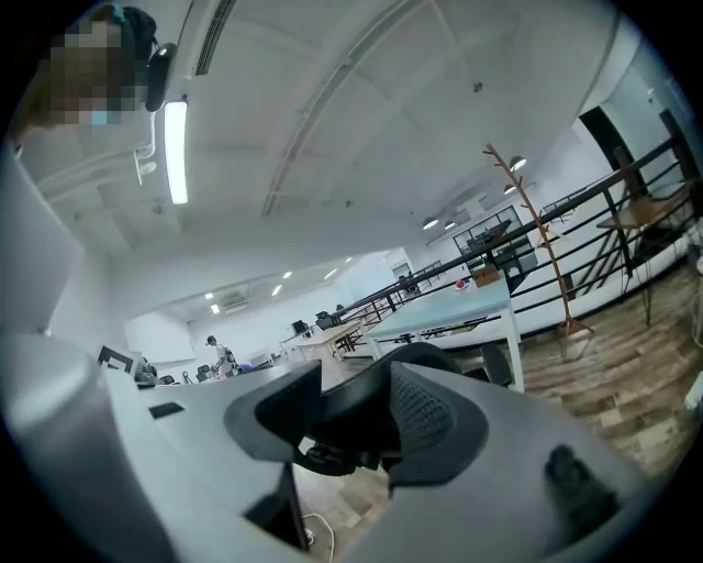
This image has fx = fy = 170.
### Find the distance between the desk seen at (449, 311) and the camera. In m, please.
The desk seen at (449, 311) sits about 1.08 m away.

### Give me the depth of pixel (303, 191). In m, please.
3.28 m from the camera.

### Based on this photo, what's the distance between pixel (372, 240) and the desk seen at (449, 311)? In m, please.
They're about 4.17 m apart.

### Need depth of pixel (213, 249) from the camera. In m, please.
About 2.50 m.

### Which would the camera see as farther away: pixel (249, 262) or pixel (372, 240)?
Farther: pixel (372, 240)

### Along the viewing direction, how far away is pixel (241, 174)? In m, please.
Roughly 2.06 m from the viewpoint.

